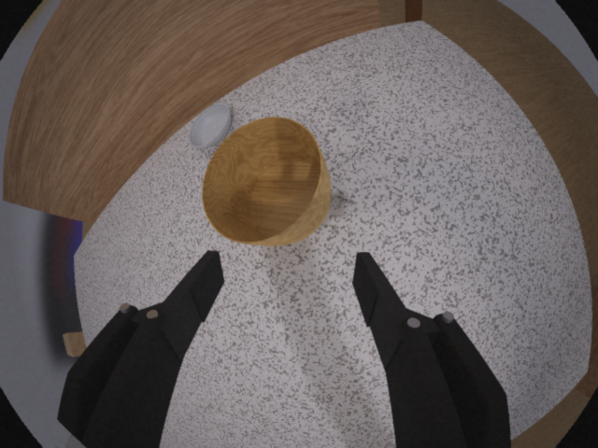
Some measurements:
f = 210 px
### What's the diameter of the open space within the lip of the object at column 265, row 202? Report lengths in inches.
About 5.3 inches.

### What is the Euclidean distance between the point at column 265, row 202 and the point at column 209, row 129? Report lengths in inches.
About 8.6 inches.

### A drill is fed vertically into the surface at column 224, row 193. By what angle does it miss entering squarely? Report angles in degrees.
About 86°.

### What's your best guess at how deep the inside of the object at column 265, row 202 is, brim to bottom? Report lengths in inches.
About 3.6 inches.

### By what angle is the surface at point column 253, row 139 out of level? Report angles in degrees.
About 88°.

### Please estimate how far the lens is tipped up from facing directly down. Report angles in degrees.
About 21°.

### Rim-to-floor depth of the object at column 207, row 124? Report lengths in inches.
About 0.9 inches.

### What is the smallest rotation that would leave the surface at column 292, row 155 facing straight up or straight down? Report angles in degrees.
About 78°.

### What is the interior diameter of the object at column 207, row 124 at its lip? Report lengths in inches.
About 3.7 inches.

